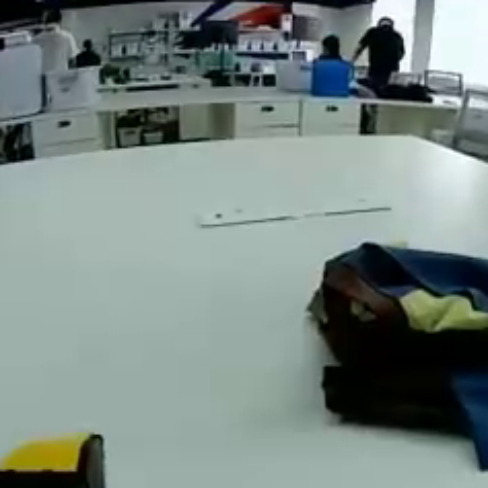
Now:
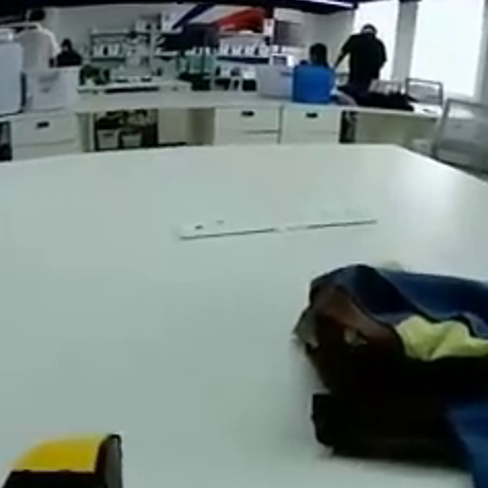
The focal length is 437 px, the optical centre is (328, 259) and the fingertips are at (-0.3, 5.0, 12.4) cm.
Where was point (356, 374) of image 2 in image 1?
[363, 347]
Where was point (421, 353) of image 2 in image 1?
[424, 324]
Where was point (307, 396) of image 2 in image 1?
[319, 369]
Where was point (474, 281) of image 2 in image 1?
[480, 259]
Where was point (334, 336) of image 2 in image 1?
[341, 308]
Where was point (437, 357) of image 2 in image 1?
[440, 329]
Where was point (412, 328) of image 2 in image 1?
[416, 301]
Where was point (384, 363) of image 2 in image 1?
[390, 337]
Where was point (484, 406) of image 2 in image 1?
out of view
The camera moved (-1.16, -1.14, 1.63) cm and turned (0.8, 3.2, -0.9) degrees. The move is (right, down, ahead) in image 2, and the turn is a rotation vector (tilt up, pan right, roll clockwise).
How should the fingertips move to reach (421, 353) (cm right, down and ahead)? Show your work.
In image 1: (424, 324)
Lens distortion: small
With the camera's turn undone = (424, 324) rotated by (-0.8, -3.2, 0.9) degrees = (398, 331)
Parallax in x = 398 - 421 = -23 px
Pixels from centre = 398 - 328 = 70 px
Depth = (focal length * move right - pixels from centre * move ahead) / parallax = (437 * (-1.16) - 70 * 1.63) / (-23) = (-506.92 - 114.1) / (-23) = -621.02 / (-23) = 27.0 cm
Right of the camera ~ 5.9 cm
Down from the camera ~ 6.0 cm
Offset = (right, down, depth) - fingertips = (5.9, 6.0, 27.0) - (-0.3, 5.0, 12.4) = (6.2, 1.0, 14.6) cm
Between the fingers? no
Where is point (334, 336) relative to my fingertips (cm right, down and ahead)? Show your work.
In image 1: (341, 308)
Lens distortion: small
With the camera's turn undone = (341, 308) rotated by (-0.8, -3.2, 0.9) degrees = (316, 314)
Parallax in y = 314 - 336 = -22 px
Pixels from centre = 314 - 259 = 55 px
Depth = (focal length * move down - pixels from centre * move ahead) / parallax = (437 * (-1.14) - 55 * 1.63) / (-22) = (-498.18 - 89.65) / (-22) = -587.83 / (-22) = 26.7 cm
Right of the camera = (x - centre x) * depth / focal length = (334 - 328) * 26.7 / 437 = 0.4 cm
Down from the camera = (y - centre y) * depth / focal length = (336 - 259) * 26.7 / 437 = 4.7 cm
Offset = (right, down, depth) - fingertips = (0.4, 4.7, 26.7) - (-0.3, 5.0, 12.4) = (0.7, -0.3, 14.3) cm
Between the fingers? no
